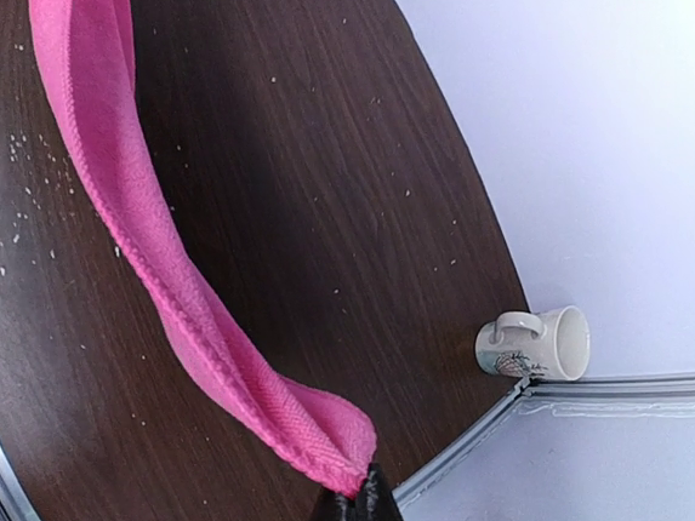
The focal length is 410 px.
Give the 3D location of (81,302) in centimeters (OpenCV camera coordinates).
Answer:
(-24.1, 3.8, 31.9)

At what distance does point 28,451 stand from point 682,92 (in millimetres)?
770

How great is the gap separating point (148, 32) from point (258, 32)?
0.143m

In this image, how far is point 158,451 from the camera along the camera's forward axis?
327 mm

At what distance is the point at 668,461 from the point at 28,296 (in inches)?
27.03

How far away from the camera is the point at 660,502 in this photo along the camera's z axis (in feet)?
0.935

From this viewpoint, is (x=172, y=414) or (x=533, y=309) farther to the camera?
(x=533, y=309)

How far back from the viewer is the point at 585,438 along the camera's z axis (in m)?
0.461

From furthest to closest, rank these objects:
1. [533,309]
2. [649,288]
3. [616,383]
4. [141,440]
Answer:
[533,309] > [616,383] > [649,288] > [141,440]

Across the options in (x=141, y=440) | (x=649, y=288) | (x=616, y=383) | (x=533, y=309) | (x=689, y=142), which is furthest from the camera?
(x=533, y=309)

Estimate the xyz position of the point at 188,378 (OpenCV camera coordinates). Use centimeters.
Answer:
(-14.9, 11.1, 35.7)

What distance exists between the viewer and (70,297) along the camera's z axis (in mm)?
314

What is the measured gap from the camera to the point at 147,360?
341 mm

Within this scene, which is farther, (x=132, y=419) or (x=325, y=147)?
(x=325, y=147)

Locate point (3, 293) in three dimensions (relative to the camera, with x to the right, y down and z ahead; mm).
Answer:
(-311, 30, 280)

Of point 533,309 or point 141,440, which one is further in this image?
point 533,309

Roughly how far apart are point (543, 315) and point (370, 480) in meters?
0.447

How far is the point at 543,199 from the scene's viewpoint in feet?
1.784

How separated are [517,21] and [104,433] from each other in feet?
2.263

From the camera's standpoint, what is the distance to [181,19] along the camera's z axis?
0.414m

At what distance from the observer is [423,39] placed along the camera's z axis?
0.606 metres

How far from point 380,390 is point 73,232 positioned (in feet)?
1.204

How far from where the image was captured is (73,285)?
0.318 meters
